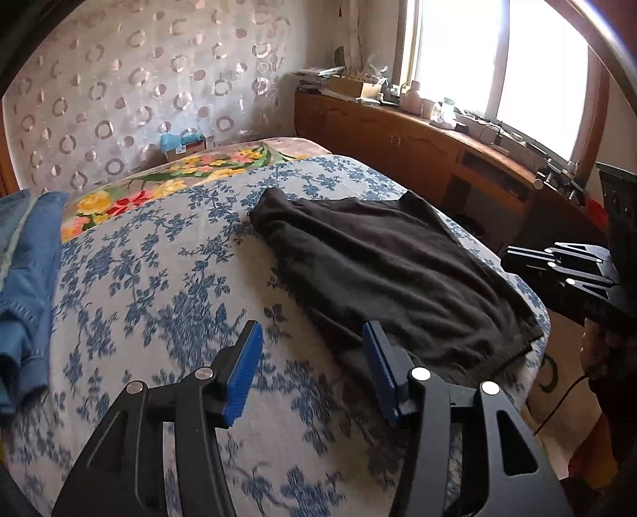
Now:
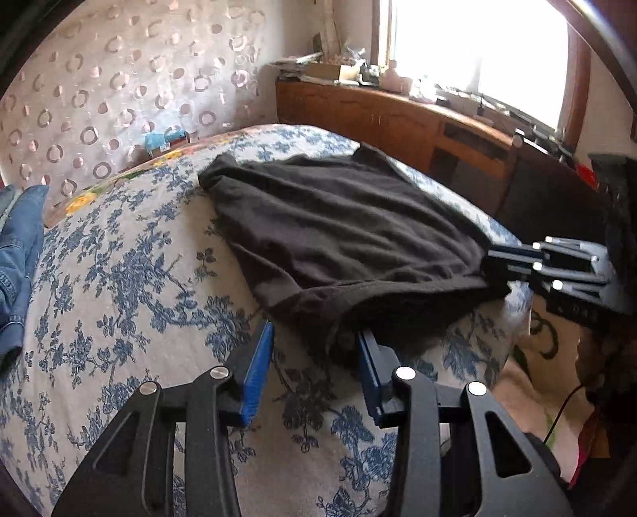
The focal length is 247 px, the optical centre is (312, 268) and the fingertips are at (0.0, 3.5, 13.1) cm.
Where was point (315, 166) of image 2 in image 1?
[369, 215]
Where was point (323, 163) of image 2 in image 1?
[376, 211]
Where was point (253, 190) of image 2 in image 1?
[322, 246]
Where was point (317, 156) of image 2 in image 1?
[365, 199]
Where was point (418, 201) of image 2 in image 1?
[463, 262]
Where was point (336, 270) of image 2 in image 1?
[407, 341]
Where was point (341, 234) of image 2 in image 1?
[408, 302]
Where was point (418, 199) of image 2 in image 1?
[463, 260]
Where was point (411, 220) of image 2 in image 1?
[460, 284]
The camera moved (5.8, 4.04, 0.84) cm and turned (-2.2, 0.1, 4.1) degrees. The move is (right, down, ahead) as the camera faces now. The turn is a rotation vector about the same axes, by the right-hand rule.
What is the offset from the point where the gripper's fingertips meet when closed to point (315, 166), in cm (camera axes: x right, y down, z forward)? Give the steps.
Match in image 1: (369, 215)
Lens distortion: small
With the camera's turn undone = (369, 215) rotated by (2.2, -0.1, -4.1) degrees = (365, 201)
Disparity in x = 365 - 315 = 50 px
Pixels from centre = 365 - 312 = 53 px
Depth = (focal length * move right - pixels from centre * move ahead) / disparity = (247 * 5.8 - 53 * 0.84) / 50 = (1432.6 - 44.52) / 50 = 1388.08 / 50 = 27.8 cm
Right of the camera ≈ 0.3 cm
Down from the camera ≈ -12.2 cm
Offset = (right, down, depth) - fingertips = (0.3, -12.2, 27.8) - (0.0, 3.5, 13.1) = (0.3, -15.7, 14.7) cm
Would closing now pinch that exact spot? no
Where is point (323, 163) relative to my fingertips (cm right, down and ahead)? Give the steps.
Match in image 1: (376, 211)
Lens distortion: small
With the camera's turn undone = (376, 211) rotated by (2.2, -0.1, -4.1) degrees = (372, 196)
Disparity in x = 372 - 323 = 49 px
Pixels from centre = 372 - 312 = 60 px
Depth = (focal length * move right - pixels from centre * move ahead) / disparity = (247 * 5.8 - 60 * 0.84) / 49 = (1432.6 - 50.4) / 49 = 1382.2 / 49 = 28.2 cm
Right of the camera ≈ 1.3 cm
Down from the camera ≈ -12.8 cm
Offset = (right, down, depth) - fingertips = (1.3, -12.8, 28.2) - (0.0, 3.5, 13.1) = (1.3, -16.3, 15.1) cm
Would closing now pinch that exact spot? no
